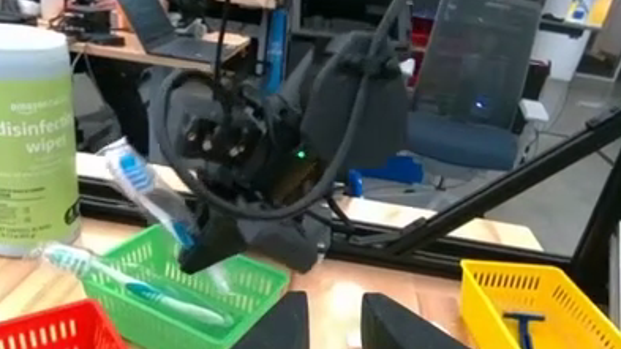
To be in line with the green basket at <179, 338>, the fingertips should slide 97mm to the left.
In the gripper frame, the vertical correction needed to align with the green basket at <179, 338> is 159mm down.
Moving straight along its axis, the tool tip reaches the level of the green basket at <179, 338> after 248mm.
